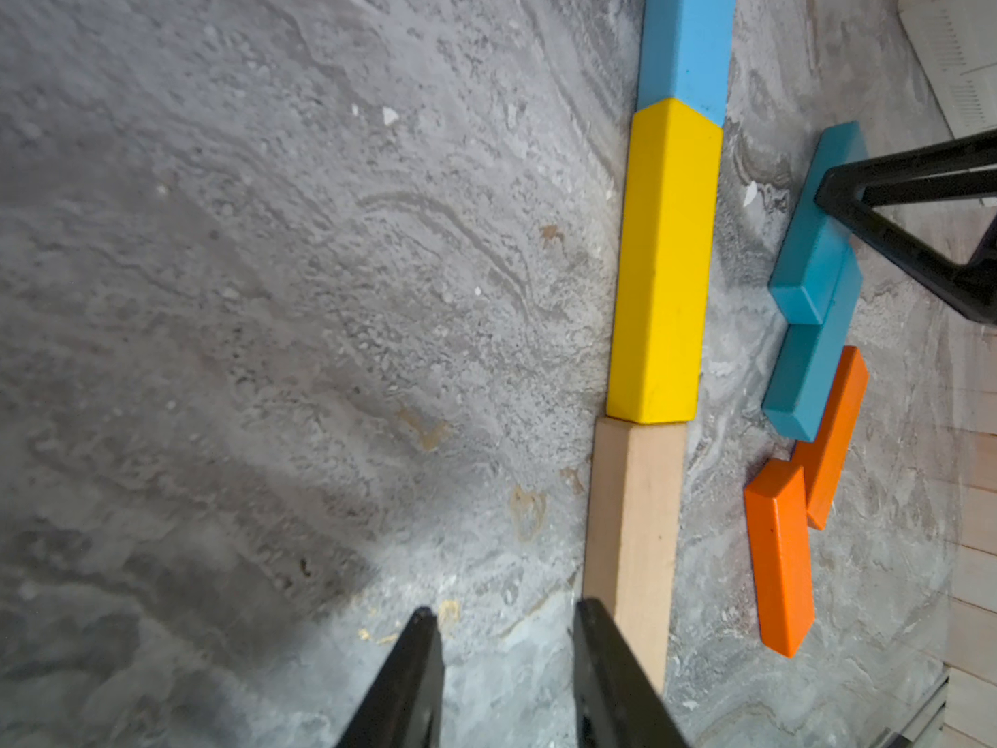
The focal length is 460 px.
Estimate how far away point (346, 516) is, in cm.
10.0
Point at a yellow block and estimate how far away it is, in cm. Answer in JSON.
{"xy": [676, 139], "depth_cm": 13.3}
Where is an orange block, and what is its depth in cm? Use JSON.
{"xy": [776, 492], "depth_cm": 20.0}
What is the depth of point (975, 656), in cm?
53.8
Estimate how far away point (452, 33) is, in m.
0.11
